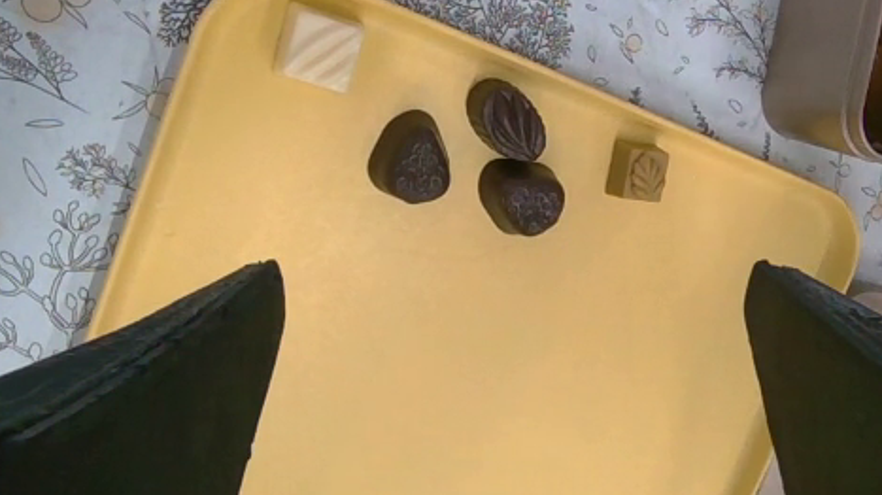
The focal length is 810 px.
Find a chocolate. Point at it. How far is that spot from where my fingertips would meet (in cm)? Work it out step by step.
Where the fingertips would meet: pixel (518, 285), depth ≈ 14.9 cm
Chocolate: pixel (407, 165), depth ≈ 29.7 cm
Ahead = object depth - fingertip depth = 29.7 - 14.9 = 14.8 cm
Right of the fingertips ≈ -4.3 cm
Down from the fingertips ≈ -2.5 cm
Straight-line distance = √(ahead² + right² + down²) = √(14.8² + (-4.3)² + (-2.5)²) = 15.6 cm
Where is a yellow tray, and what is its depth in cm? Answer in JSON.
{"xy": [512, 446], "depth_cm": 35.7}
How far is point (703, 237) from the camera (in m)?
0.367
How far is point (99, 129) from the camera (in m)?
0.274
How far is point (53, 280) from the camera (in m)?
0.280
